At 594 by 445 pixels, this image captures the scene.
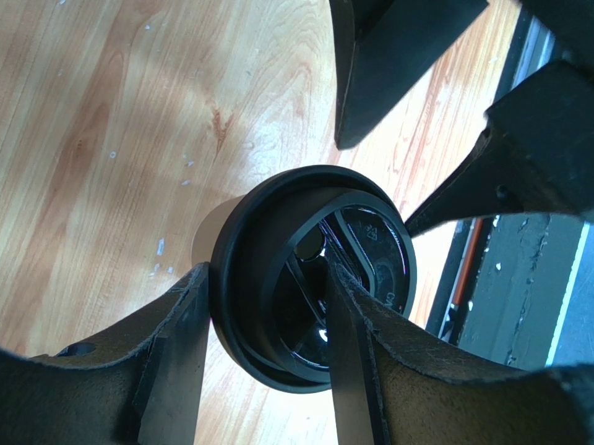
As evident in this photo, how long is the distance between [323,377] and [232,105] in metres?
0.157

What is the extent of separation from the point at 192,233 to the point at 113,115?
74mm

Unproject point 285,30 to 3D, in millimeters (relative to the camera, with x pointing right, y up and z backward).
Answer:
(-7, 116, -243)

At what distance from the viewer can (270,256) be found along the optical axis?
0.420 feet

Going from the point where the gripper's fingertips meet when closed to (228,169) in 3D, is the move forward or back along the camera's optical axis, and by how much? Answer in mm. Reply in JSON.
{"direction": "forward", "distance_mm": 82}

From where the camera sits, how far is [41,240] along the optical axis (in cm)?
18.6

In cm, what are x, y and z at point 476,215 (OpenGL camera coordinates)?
(5.3, 0.2, -12.2)

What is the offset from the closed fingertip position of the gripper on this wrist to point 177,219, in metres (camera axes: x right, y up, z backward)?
(-0.055, 0.022, -0.069)

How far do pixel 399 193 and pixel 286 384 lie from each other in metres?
0.185

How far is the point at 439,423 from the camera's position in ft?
0.177

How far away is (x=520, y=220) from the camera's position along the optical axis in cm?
35.9

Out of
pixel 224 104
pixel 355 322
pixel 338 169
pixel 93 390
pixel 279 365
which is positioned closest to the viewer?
pixel 93 390

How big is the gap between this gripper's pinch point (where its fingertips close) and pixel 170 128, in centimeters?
11.2

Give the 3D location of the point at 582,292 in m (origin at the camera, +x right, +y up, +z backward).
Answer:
(0.277, -0.068, -0.406)

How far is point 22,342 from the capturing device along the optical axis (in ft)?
0.604

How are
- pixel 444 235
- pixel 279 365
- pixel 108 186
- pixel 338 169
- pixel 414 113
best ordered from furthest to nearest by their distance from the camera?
pixel 444 235
pixel 414 113
pixel 108 186
pixel 338 169
pixel 279 365

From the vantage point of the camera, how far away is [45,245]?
18.7 cm

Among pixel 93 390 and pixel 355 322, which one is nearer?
pixel 93 390

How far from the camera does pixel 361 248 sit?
149 millimetres

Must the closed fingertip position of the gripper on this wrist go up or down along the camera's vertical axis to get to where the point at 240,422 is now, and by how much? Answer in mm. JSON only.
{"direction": "down", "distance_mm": 103}

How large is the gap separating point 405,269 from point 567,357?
1.126 ft

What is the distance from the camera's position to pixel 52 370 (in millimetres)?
38

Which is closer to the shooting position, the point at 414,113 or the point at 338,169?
the point at 338,169

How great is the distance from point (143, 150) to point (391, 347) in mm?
175

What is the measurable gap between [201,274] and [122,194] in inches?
4.03

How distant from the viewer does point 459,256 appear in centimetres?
33.6

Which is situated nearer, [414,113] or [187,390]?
[187,390]
